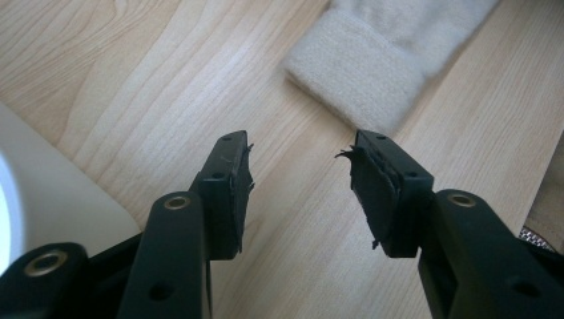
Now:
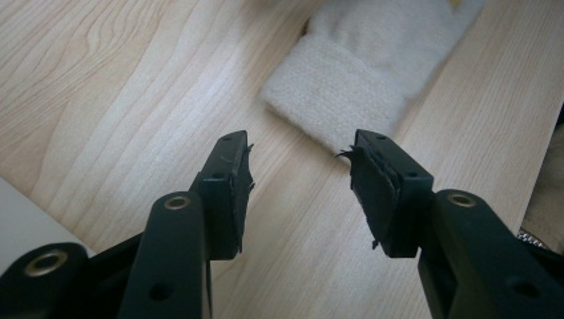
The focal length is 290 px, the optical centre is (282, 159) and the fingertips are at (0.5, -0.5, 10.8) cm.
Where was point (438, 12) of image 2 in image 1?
out of view
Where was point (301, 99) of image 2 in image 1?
[322, 70]
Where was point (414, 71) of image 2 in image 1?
[434, 50]
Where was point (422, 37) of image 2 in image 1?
[443, 18]
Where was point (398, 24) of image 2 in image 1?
[421, 3]
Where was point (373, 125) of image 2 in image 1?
[391, 99]
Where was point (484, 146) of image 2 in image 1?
[498, 130]
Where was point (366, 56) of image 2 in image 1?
[388, 32]
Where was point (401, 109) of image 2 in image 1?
[419, 85]
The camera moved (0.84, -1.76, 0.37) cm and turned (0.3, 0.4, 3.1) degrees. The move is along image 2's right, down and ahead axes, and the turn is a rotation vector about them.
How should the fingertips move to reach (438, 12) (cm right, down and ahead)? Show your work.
Match in image 1: out of view, so can't triangulate
Depth ≈ 20.7 cm
Right of the camera ≈ 11.3 cm
Down from the camera ≈ -10.6 cm
From the fingertips = (right, down, depth) - fingertips = (11.3, -10.6, 20.7) - (0.5, -0.5, 10.8) = (10.8, -10.1, 9.9) cm
Would the fingertips close on that exact spot? no
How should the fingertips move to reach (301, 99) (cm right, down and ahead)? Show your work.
Match in image 1: (322, 70)
Lens distortion: small
With the camera's turn undone = (322, 70) rotated by (-0.3, -0.4, -3.1) degrees = (315, 70)
Parallax in y = 70 - 99 = -29 px
Pixels from centre = 70 - 159 = -89 px
Depth = (focal length × move down - pixels from centre × move ahead) / parallax = (290 × (-1.76) - (-89) × 0.37) / (-29) = (-510.4 - (-32.93)) / (-29) = -477.47 / (-29) = 16.5 cm
Right of the camera = (x - centre x) × depth / focal length = (301 - 282) × 16.5 / 290 = 1.1 cm
Down from the camera = (y - centre y) × depth / focal length = (99 - 159) × 16.5 / 290 = -3.4 cm
From the fingertips = (right, down, depth) - fingertips = (1.1, -3.4, 16.5) - (0.5, -0.5, 10.8) = (0.6, -2.9, 5.7) cm
Would the fingertips close on that exact spot? no
